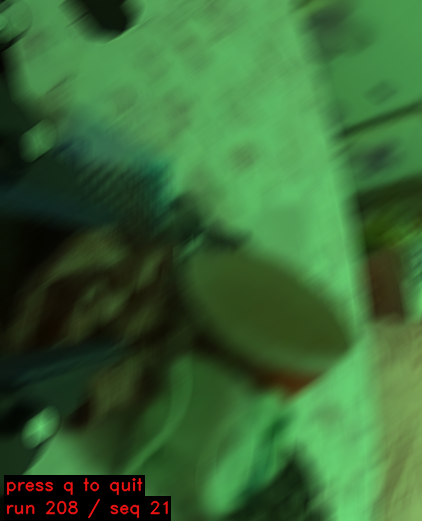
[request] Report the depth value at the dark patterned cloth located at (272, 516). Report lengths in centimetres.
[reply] 18.9 centimetres
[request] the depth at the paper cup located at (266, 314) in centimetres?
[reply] 17.8 centimetres
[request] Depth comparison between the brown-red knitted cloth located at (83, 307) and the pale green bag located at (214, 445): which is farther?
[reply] the pale green bag
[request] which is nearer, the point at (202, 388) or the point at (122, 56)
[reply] the point at (202, 388)
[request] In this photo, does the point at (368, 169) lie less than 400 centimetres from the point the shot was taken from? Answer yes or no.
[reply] yes
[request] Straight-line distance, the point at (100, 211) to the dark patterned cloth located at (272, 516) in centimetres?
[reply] 18.7 centimetres
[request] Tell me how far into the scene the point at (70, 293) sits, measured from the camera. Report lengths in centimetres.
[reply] 13.5 centimetres
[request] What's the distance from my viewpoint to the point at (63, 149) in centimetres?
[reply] 17.0 centimetres
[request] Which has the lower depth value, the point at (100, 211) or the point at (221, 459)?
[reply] the point at (100, 211)
